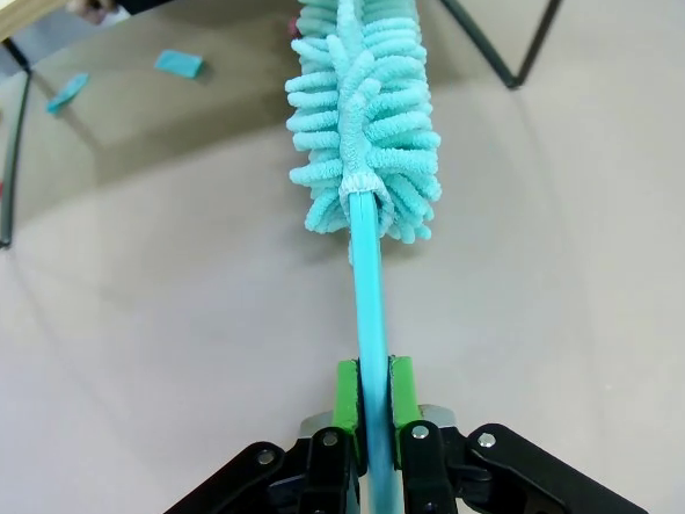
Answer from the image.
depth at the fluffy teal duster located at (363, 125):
154 millimeters
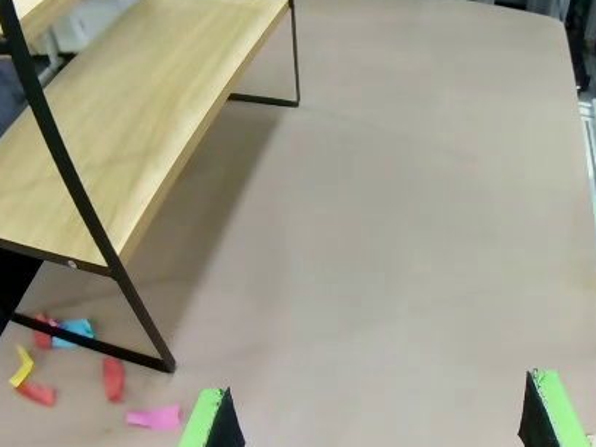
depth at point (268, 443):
413 millimeters
